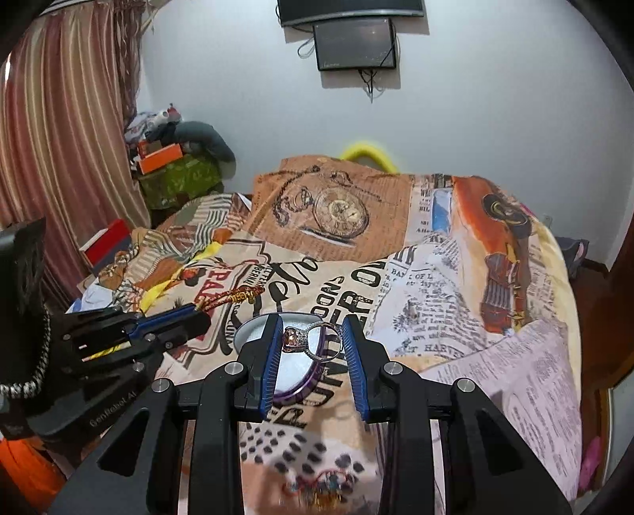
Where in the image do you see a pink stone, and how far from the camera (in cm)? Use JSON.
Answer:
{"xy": [291, 339], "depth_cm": 12.8}

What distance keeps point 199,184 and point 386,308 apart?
1.56 meters

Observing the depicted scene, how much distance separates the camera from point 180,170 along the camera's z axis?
1302mm

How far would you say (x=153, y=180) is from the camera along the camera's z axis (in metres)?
1.30

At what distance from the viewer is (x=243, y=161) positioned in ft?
5.08

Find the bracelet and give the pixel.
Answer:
(234, 297)

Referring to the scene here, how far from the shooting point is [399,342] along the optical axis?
245mm

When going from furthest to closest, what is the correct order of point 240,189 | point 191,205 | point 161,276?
point 240,189 → point 191,205 → point 161,276

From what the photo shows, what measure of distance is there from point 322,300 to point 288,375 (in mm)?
116

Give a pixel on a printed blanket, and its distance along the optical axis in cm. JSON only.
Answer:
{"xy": [436, 277], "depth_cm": 31.4}

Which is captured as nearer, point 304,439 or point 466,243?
point 304,439

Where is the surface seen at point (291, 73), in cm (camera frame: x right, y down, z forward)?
(-9.6, -104.5, 106.5)

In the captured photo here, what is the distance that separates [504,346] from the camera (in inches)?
8.16

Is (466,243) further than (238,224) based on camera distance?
No

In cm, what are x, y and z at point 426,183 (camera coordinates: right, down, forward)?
(35.3, -23.4, 64.6)

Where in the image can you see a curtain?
(59,138)

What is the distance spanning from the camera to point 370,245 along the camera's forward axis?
503 mm

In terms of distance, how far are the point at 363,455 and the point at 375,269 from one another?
24.5cm

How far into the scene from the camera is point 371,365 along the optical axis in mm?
81

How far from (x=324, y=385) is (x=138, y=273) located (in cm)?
75.4

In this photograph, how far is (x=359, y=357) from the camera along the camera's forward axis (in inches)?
3.39
